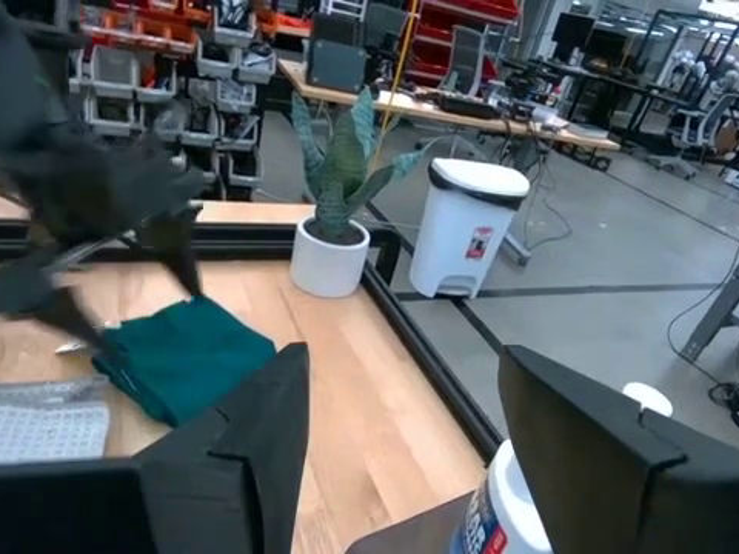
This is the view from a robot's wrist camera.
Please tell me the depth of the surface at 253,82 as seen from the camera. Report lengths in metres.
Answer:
Approximately 2.10 metres.
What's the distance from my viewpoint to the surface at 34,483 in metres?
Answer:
The surface at 34,483 sits about 0.03 metres away.
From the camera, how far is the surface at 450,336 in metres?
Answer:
Maybe 2.15 metres.
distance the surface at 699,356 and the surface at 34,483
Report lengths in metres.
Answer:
About 2.97 metres apart.
